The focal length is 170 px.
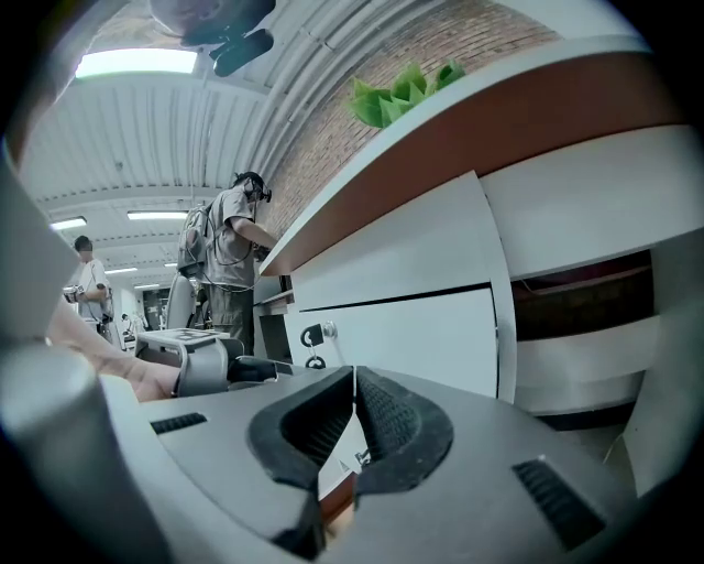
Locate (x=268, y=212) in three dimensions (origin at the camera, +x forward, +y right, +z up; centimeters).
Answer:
(207.0, -118.6, 98.3)

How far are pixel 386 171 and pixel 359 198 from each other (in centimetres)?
3.2

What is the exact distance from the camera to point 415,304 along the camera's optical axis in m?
0.137

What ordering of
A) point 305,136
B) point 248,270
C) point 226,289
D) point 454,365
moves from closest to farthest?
point 454,365 → point 226,289 → point 248,270 → point 305,136

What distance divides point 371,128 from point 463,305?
1155mm

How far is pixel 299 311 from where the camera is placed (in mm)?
309

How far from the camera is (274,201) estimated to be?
190.2cm

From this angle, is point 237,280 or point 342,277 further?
point 237,280

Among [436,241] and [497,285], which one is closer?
[497,285]

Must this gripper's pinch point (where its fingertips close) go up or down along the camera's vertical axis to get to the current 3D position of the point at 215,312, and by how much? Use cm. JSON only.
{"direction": "down", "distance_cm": 9.8}

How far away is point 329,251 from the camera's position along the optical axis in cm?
21.9

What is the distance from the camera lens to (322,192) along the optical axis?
0.381 ft

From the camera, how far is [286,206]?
5.356 feet

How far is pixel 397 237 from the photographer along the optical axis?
143 mm

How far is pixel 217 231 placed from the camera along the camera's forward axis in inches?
28.02

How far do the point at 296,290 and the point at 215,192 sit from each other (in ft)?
11.169

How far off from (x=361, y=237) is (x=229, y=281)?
2.812 ft

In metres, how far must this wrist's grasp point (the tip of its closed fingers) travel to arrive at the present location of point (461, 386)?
0.099

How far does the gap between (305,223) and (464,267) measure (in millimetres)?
134

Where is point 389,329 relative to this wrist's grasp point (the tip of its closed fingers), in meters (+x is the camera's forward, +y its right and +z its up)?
(0.052, 0.042, 0.006)

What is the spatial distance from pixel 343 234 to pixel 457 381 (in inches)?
7.07

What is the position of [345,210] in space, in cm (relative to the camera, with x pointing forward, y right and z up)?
(13.2, -0.7, 6.0)

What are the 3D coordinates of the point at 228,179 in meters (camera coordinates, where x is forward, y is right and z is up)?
(2.147, -2.131, 1.755)

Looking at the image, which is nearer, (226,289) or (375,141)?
(375,141)

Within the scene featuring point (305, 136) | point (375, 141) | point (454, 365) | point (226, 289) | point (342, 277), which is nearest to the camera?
point (375, 141)

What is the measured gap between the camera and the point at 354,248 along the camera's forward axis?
183mm

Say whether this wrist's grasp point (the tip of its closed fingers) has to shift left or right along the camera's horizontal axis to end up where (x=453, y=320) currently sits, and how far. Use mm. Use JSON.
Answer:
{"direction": "right", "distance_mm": 82}
